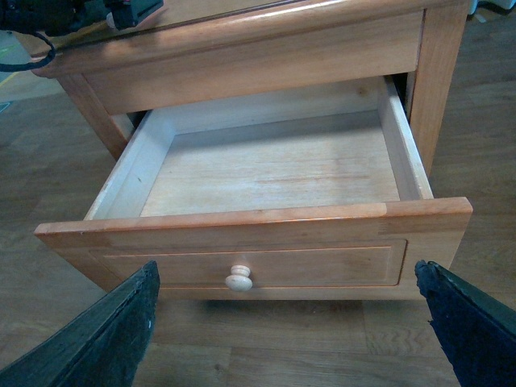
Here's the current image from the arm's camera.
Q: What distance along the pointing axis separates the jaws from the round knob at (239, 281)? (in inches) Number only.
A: 5.4
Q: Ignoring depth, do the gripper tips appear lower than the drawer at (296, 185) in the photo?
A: Yes.
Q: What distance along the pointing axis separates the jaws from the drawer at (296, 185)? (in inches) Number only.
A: 11.4
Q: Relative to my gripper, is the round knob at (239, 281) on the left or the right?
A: left
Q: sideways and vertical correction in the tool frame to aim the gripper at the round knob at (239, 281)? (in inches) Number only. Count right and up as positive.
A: (-1.0, -5.5)
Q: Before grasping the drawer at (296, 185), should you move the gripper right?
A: Yes.
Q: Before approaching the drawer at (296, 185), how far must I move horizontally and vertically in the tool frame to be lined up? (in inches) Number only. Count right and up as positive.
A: (1.5, -4.9)
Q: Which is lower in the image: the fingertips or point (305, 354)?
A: Point (305, 354).
